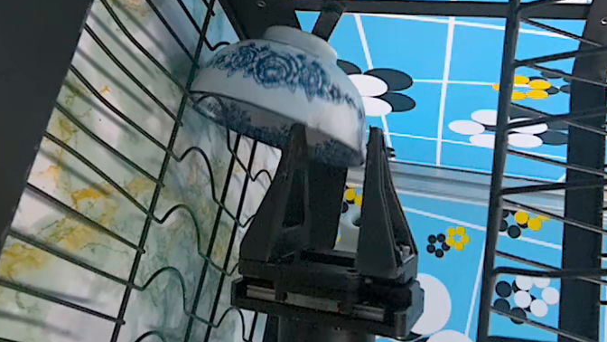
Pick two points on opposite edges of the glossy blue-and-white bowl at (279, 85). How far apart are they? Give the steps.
Actual size ~ 10.2 cm
Opposite edges: (204, 60), (366, 114)
Apparent size = sqrt((366 - 204)**2 + (114 - 60)**2) = 171 px
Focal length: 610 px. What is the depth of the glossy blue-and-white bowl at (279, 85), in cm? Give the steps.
Depth = focal length * actual size / apparent size = 610 * 10.2 / 171 = 36.4 cm
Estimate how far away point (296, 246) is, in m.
0.365
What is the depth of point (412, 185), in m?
0.901
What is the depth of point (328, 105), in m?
0.350
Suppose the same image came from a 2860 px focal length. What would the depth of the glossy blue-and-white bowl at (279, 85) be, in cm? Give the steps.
Depth = focal length * actual size / apparent size = 2860 * 10.2 / 171 = 170.6 cm
